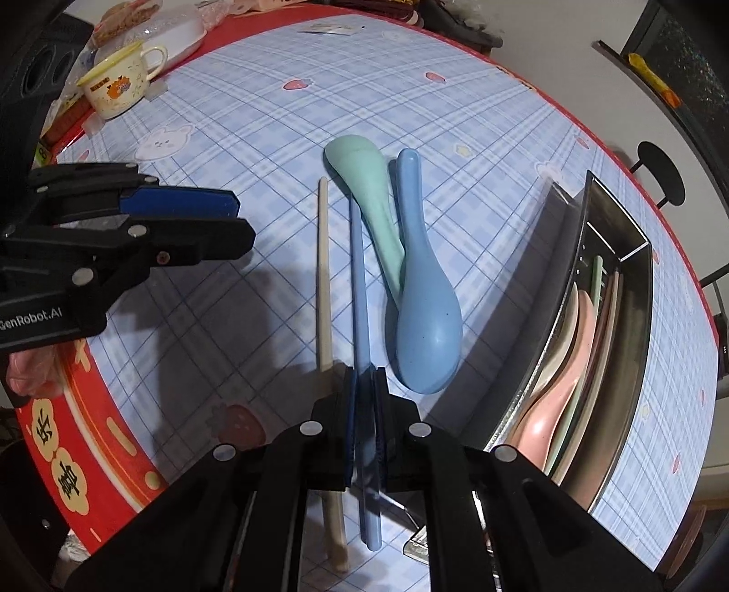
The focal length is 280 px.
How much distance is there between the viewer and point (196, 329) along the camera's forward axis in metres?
0.131

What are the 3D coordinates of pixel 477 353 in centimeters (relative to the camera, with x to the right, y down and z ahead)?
(6.2, 2.7, 14.2)

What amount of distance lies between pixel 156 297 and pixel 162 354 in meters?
0.035

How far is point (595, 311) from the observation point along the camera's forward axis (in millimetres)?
146

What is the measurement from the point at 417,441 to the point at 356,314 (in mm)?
77

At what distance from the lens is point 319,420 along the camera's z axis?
8.7 cm

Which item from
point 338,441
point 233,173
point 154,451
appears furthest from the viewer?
point 233,173

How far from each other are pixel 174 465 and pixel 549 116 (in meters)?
0.521

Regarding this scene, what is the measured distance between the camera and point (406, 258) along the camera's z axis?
14.5 centimetres

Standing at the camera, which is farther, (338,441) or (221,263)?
(221,263)

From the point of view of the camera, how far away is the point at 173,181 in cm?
16.0

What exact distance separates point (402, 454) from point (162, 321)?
14.1cm

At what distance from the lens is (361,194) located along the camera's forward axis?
0.156 m

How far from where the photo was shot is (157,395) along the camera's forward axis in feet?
0.381

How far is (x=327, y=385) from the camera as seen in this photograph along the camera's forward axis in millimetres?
129

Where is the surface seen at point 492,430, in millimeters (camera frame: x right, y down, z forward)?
(51, 49, 93)

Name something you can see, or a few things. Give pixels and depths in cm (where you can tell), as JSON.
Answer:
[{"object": "pink spoon", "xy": [565, 387], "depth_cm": 12.1}, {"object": "cream mug", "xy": [116, 86]}, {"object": "blue chopstick", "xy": [358, 283], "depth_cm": 14.4}, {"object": "long metal tray", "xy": [638, 328]}, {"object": "blue spoon", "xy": [426, 318], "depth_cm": 12.5}, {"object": "green spoon", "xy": [367, 191], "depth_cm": 15.5}]

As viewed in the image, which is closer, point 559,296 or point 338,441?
point 338,441
